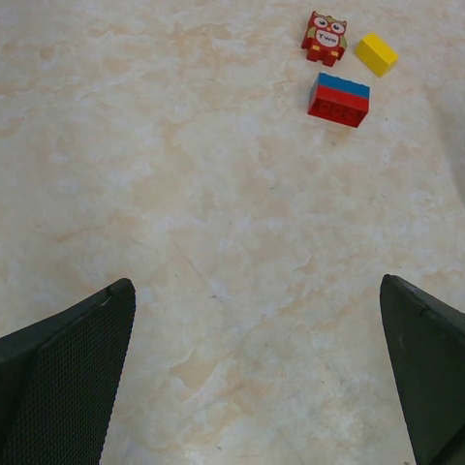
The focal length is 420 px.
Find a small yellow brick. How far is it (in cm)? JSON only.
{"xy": [378, 55], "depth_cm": 52.8}
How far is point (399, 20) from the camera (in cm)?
59.8
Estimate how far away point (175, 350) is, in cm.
36.5
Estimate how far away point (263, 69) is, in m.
0.509
